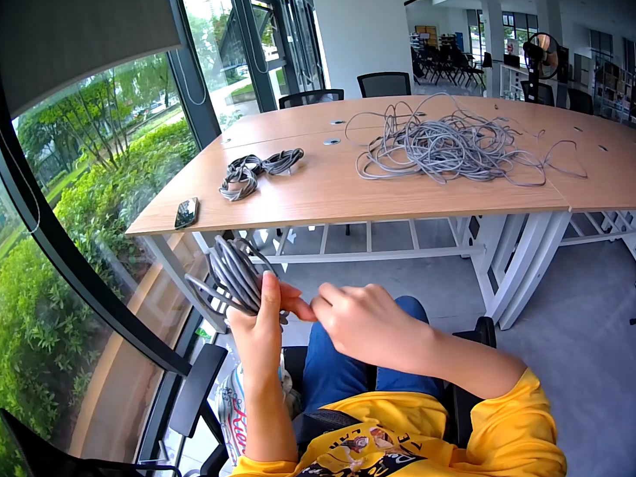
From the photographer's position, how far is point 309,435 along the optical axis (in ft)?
1.179

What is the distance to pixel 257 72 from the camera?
216.1 centimetres

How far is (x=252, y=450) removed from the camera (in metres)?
0.253

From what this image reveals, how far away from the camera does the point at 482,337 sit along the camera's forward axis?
1.536ft

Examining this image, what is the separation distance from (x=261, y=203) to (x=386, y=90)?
1.921m

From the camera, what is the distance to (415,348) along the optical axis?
0.209 meters

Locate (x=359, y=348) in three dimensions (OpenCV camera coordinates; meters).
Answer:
(0.036, 0.096, 0.218)

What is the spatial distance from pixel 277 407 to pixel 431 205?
535 millimetres

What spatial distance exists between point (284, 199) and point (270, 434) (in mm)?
580

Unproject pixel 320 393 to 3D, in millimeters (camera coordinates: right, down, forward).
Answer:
(6, 343, 519)

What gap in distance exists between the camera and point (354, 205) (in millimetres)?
641

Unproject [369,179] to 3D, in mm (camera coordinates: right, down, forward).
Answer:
(143, -164, 718)

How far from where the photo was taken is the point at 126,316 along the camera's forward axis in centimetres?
80.1

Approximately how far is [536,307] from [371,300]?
3.877ft

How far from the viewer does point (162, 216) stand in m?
0.765

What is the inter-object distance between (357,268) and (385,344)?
1.270 metres

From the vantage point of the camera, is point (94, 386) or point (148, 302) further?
point (148, 302)

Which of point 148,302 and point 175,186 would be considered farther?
point 148,302

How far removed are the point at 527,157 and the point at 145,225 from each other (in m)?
1.344

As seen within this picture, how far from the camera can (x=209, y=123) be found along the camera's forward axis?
4.551ft
